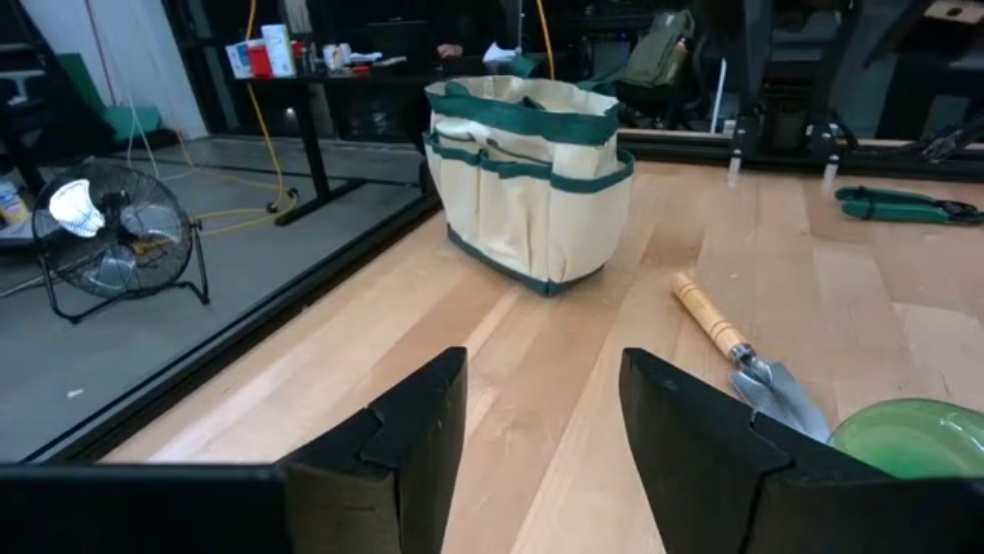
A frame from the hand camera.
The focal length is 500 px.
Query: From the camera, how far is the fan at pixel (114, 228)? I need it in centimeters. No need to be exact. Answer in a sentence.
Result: The fan at pixel (114, 228) appears at a camera distance of 184 cm.
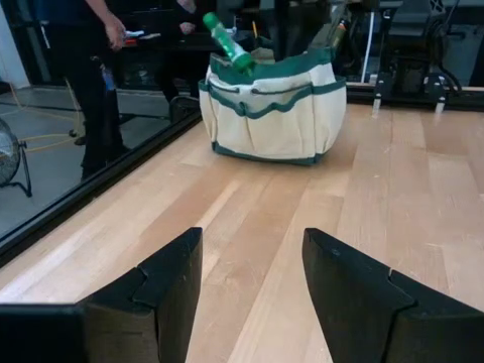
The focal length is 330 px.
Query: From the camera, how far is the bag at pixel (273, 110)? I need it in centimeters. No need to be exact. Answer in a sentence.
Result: The bag at pixel (273, 110) appears at a camera distance of 38 cm.
